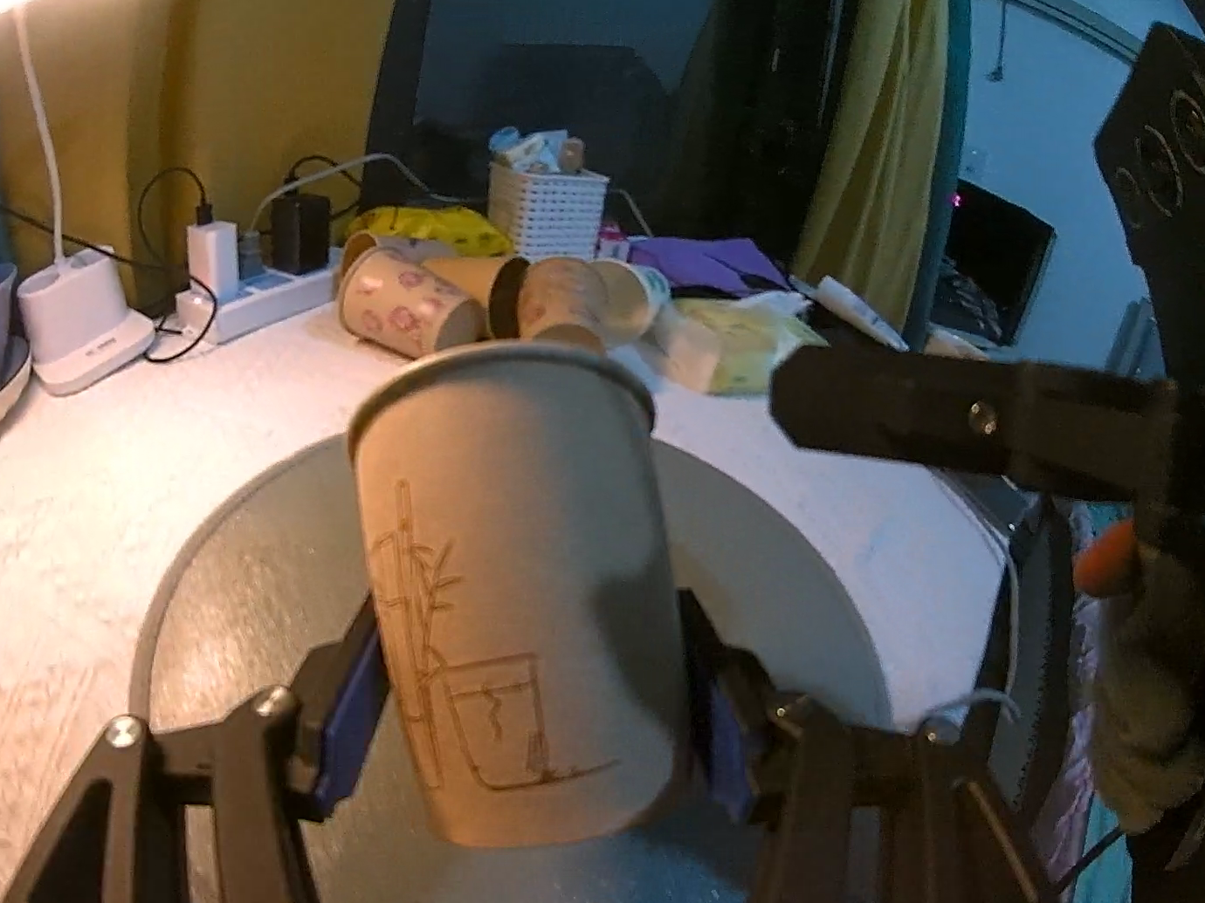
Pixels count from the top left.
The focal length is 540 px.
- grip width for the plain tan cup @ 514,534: 53 millimeters.
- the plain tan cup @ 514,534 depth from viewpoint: 83 millimeters.
